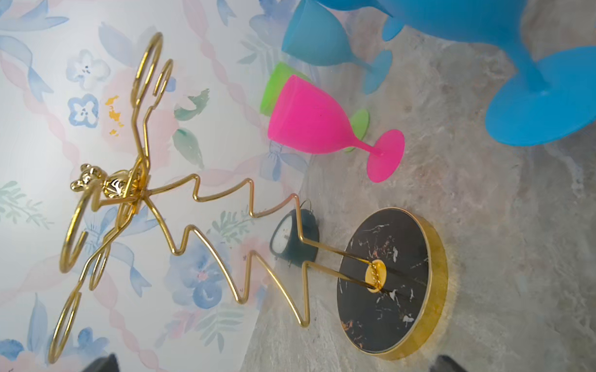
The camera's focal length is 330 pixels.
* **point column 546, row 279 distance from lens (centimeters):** 25.1
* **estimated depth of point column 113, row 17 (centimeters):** 60.9
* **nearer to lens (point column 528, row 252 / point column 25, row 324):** point column 528, row 252
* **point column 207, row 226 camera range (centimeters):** 68.9
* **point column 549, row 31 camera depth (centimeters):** 31.7
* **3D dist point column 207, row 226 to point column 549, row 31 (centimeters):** 60.2
